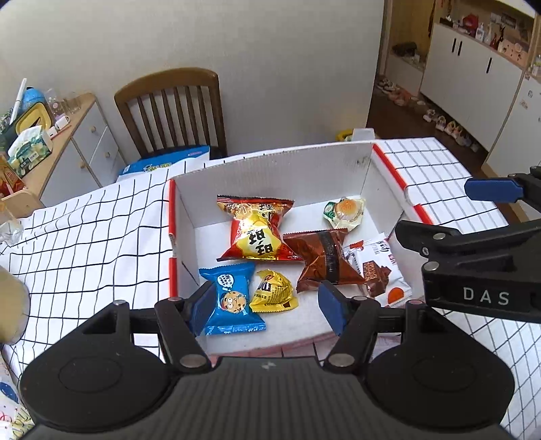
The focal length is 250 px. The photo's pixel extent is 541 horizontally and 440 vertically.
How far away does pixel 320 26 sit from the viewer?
78.9 centimetres

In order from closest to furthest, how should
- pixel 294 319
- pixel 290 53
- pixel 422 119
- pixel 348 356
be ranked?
1. pixel 348 356
2. pixel 294 319
3. pixel 290 53
4. pixel 422 119

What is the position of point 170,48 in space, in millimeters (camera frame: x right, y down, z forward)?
(-367, -675, 738)

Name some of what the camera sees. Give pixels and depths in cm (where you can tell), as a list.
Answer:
- clear-wrapped pastry [345, 210]
- blue cookie pack [230, 298]: 27.5 cm
- white wafer pack [379, 267]: 29.2 cm
- wooden chair [172, 108]: 93.3 cm
- yellow packet [272, 291]: 27.4 cm
- brown packet [325, 257]: 27.0 cm

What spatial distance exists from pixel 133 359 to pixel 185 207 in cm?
29.7

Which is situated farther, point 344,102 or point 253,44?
point 344,102

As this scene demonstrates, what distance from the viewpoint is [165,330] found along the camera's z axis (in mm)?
73

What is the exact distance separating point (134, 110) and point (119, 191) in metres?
0.67

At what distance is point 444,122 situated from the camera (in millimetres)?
1780

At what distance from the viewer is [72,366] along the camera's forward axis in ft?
0.15

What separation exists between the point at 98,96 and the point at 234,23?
0.62 metres

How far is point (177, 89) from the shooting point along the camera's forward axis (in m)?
0.86

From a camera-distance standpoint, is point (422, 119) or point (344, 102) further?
point (422, 119)

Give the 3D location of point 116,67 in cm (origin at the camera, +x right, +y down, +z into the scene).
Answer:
(-59.3, -61.9, 71.5)

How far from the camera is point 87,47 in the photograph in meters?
0.59

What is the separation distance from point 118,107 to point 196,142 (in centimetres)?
38.6

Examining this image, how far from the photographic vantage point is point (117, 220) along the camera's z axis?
39.4 cm

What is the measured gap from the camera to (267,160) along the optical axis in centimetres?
31.0
